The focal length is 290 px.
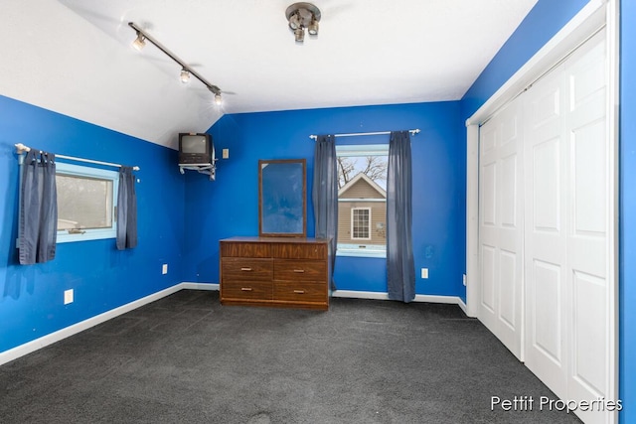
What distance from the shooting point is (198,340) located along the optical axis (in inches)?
103

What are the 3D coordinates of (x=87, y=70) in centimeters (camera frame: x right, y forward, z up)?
(-193, 245, 118)

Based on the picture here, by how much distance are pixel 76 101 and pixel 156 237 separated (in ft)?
6.01

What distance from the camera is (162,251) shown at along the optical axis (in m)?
3.96

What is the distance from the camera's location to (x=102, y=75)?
8.41 ft

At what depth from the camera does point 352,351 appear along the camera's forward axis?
242 cm

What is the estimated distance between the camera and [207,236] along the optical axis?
4285 mm

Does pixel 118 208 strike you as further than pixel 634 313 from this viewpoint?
Yes

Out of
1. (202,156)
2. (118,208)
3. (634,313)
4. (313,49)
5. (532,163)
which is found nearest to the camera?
(634,313)

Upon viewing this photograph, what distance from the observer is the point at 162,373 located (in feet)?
6.77

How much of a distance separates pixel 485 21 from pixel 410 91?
1.31m

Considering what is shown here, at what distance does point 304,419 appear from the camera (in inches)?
63.4

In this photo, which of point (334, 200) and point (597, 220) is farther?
point (334, 200)

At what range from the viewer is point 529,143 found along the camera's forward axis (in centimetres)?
214

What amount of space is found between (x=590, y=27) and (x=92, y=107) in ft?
12.3

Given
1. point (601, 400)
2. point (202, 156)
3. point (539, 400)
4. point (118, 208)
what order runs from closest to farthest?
1. point (601, 400)
2. point (539, 400)
3. point (118, 208)
4. point (202, 156)

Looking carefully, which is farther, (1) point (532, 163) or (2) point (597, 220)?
(1) point (532, 163)

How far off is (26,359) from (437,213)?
13.7 feet

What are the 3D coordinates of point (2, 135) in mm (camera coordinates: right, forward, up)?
(-2382, 2199, 578)

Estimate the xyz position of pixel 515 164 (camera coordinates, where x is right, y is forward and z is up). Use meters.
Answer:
(1.60, 2.36, 0.39)

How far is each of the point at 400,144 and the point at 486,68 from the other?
120 cm

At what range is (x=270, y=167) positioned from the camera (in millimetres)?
4078

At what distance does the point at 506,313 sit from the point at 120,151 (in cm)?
422
